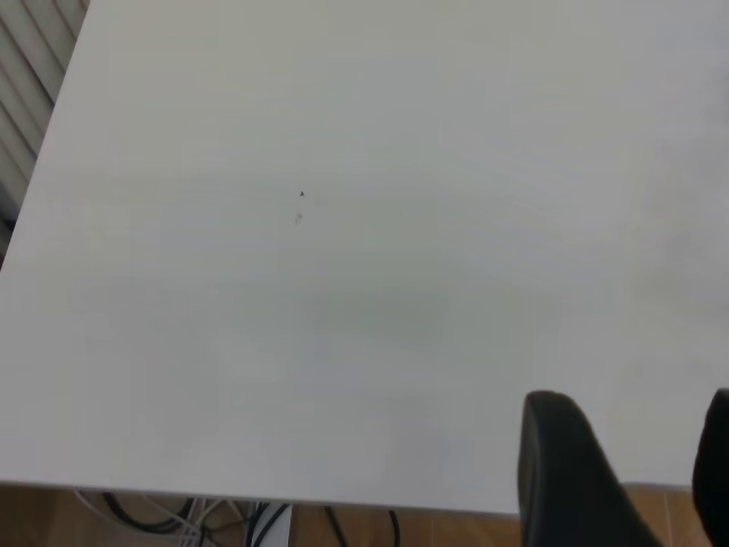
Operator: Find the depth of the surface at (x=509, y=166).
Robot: 57.5 cm.
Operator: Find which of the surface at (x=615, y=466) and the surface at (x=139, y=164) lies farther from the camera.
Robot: The surface at (x=139, y=164).
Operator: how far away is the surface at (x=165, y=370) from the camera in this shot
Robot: 50.0 cm.
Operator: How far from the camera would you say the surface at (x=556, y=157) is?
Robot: 57.8 cm.
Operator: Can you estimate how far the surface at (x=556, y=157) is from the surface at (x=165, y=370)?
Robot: 35.1 cm.
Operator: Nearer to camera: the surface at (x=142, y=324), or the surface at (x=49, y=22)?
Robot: The surface at (x=142, y=324).
